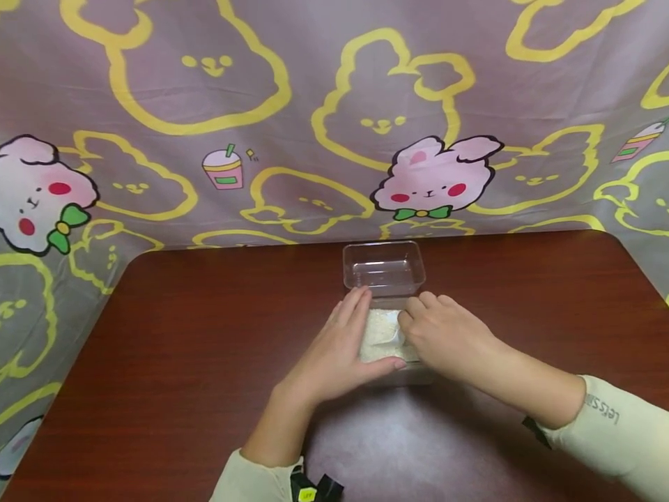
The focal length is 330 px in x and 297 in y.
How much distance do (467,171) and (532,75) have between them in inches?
6.41

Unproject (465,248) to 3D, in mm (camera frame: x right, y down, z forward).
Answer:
(292, -7, 713)

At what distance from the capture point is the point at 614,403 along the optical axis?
0.868ft

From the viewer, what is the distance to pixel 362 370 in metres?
0.375

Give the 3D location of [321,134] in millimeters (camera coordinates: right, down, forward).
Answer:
(-17, -164, 419)

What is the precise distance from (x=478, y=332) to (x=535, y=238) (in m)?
0.484

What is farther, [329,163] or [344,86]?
[329,163]

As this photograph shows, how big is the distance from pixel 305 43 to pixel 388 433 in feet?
1.743

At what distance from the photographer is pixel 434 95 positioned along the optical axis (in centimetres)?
38.6

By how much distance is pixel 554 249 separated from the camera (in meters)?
0.669

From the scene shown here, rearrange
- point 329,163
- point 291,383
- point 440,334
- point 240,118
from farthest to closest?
point 329,163 > point 240,118 > point 291,383 > point 440,334

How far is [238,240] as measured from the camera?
694 millimetres

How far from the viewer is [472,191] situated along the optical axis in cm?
52.0

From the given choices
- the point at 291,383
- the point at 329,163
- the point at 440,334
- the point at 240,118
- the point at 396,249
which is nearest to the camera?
the point at 440,334

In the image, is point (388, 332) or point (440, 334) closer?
point (440, 334)

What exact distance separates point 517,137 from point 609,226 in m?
0.366

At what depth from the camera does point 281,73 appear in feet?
1.159

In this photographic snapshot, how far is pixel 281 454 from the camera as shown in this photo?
35.2cm

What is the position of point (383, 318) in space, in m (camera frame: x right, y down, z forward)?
(0.069, 0.106, 0.461)

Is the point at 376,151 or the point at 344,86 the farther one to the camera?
the point at 376,151

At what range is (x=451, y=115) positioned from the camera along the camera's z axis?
1.356 feet

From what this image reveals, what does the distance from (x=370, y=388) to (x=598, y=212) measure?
1.858 feet

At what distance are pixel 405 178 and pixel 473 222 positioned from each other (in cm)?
20.1
